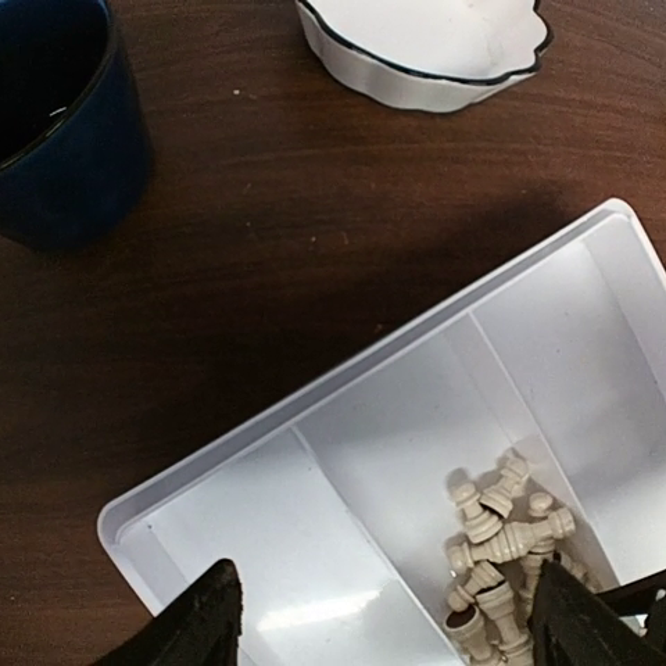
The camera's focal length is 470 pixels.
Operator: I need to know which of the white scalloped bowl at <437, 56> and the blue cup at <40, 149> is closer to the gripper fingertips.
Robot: the blue cup
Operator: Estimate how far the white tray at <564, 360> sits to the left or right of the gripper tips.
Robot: right 8.8cm
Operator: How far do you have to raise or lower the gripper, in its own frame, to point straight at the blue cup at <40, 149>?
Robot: up 9.7cm
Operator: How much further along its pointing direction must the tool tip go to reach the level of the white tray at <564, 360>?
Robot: 14.0cm
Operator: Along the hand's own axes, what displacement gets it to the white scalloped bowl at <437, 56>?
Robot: right 2.7cm, up 14.2cm, forward 21.0cm
